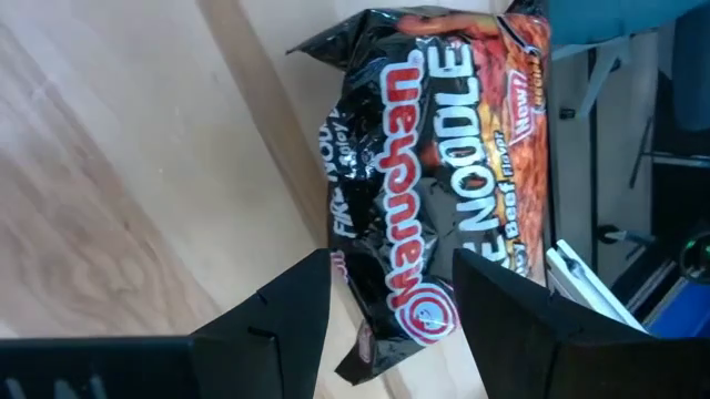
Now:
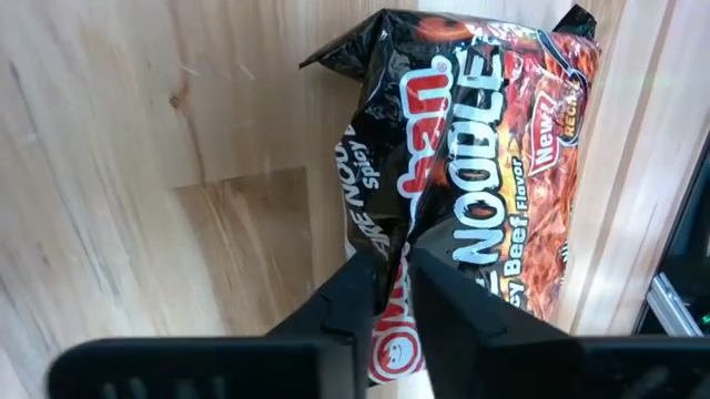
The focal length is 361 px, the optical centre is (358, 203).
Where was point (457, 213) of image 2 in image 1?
moved
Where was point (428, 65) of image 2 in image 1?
moved
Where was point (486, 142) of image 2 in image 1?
moved
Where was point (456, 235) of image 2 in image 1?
moved
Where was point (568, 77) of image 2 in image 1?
moved
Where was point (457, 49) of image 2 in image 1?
moved
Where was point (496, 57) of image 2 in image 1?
moved
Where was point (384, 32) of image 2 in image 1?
moved
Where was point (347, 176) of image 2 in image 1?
moved
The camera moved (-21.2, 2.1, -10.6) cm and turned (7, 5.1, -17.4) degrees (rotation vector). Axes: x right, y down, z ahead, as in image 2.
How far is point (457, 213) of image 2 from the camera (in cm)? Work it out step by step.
In image 1: it moved, so can't triangulate
Depth by eye ≈ 10.3 cm
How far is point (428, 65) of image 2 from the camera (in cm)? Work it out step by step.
In image 1: it moved, so can't triangulate
Depth by eye ≈ 9.0 cm
